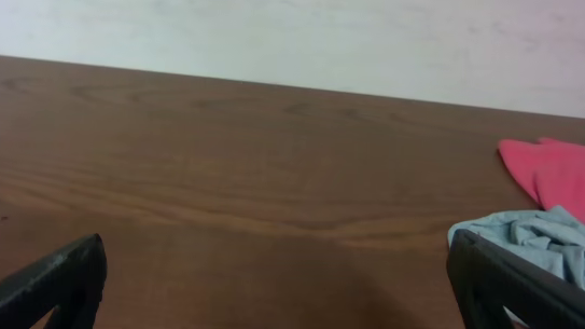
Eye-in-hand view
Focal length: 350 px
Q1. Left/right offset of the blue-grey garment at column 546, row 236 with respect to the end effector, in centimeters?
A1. 23.2 centimeters right or so.

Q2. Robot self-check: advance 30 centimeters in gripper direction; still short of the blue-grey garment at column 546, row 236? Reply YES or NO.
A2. NO

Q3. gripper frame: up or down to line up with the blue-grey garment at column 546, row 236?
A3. You'd move down.

